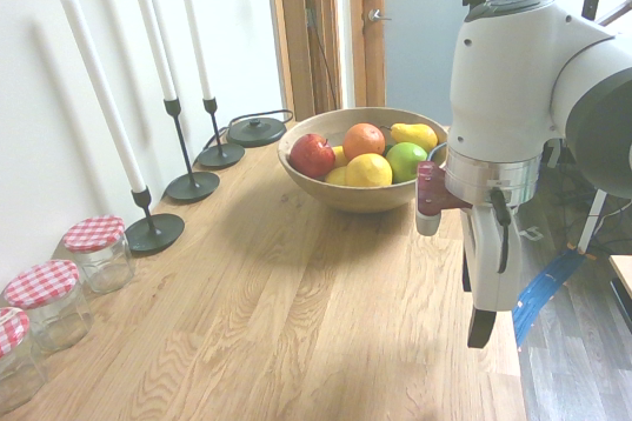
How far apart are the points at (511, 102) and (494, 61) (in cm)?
3.7
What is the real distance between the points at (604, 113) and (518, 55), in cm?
8.2
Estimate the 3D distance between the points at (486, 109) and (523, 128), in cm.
3.6
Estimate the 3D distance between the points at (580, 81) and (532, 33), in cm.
5.2
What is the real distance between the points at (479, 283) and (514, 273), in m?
0.030
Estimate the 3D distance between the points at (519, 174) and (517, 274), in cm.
8.6
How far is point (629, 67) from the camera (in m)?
0.315
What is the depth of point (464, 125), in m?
0.409
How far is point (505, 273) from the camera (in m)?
0.387
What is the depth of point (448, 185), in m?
0.449
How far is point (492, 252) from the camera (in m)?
0.385
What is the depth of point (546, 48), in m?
0.362
